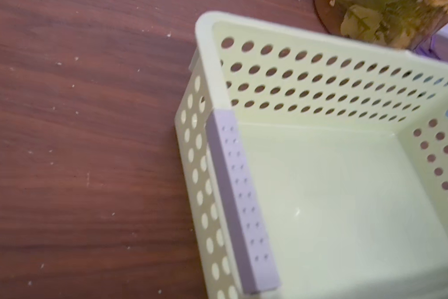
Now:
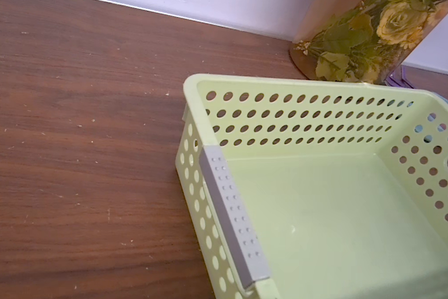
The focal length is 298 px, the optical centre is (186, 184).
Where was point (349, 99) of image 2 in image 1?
[384, 69]
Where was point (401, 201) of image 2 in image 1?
[412, 190]
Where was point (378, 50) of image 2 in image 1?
[418, 11]
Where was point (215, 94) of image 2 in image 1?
[232, 41]
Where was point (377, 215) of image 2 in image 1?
[385, 204]
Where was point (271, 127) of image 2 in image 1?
[290, 91]
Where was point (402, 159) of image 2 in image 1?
[423, 145]
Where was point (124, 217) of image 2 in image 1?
[106, 184]
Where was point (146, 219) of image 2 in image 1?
[132, 189]
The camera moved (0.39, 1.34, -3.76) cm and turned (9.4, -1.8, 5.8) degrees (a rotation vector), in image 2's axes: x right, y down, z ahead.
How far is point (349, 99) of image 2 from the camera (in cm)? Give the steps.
In image 1: (384, 69)
Lens distortion: small, but non-square pixels can throw off triangulation
Estimated depth ≈ 30.4 cm
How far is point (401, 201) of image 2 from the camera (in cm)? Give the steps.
In image 1: (412, 190)
Lens distortion: small
Corrected for the turn = (412, 190) rotated by (-9.4, 1.8, -5.8) degrees = (432, 216)
Disparity in x = 432 − 401 = 31 px
Pixels from centre = 432 − 186 = 246 px
Depth = (focal length × move right − pixels from centre × move ahead) / disparity = (298 × 0.39 − 246 × (-3.76)) / 31 = (116.22 − (-924.96)) / 31 = 1041.18 / 31 = 33.6 cm
